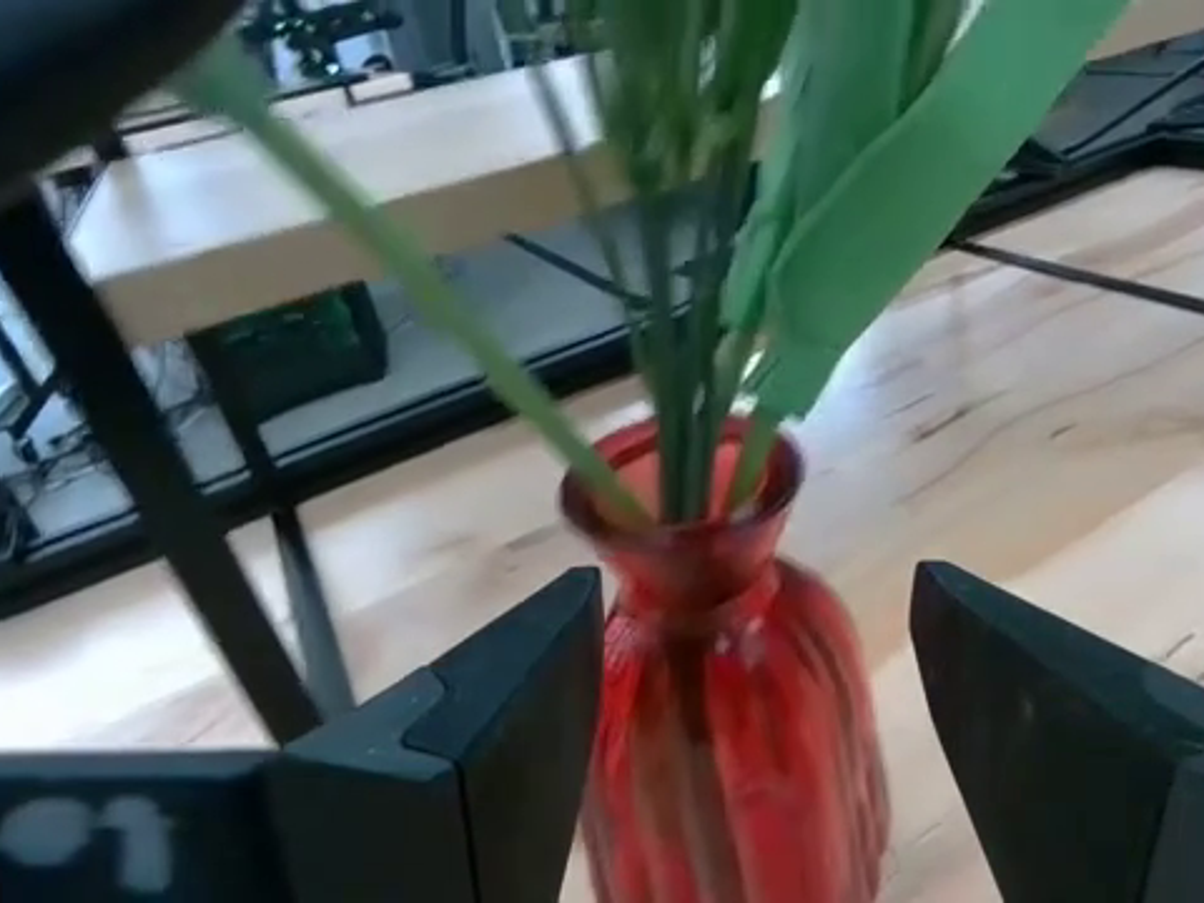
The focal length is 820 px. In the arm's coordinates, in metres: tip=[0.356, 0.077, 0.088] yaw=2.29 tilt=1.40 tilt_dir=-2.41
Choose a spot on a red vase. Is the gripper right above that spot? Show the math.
Red vase: pixel (723, 678)
Where the gripper would land: (776, 787)
Offset right in the picture ≈ -0.007 m
Offset up in the picture ≈ 0.007 m
Picture right, in the arm's axes = (cos(yaw), sin(yaw)) = (cos(2.29), sin(2.29)) = (-0.659, 0.752)
Picture up, in the arm's axes = (-sin(yaw), cos(yaw)) = (-0.752, -0.659)
Move = offset right × picture right + offset up × picture up = -0.007 × (-0.659, 0.752) + 0.007 × (-0.752, -0.659) = (-0.001, -0.010) m
Goal = tip + move = (0.356, 0.077) + (-0.001, -0.010) = (0.355, 0.067) m
Distance to move = √((-0.001)² + (-0.010)²) = 0.010 m
Lined up (within 0.02 m)? 0.010 < 0.02, so yes
